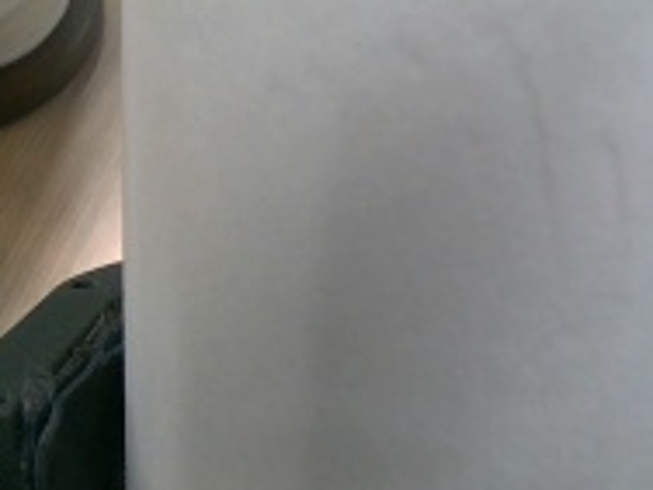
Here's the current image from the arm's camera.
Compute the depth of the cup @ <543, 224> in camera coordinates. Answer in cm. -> approx. 4.8 cm
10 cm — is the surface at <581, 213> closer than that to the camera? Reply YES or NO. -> YES
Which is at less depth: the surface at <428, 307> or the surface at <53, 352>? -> the surface at <428, 307>
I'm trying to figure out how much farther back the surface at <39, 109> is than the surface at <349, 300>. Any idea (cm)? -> approx. 18.4 cm
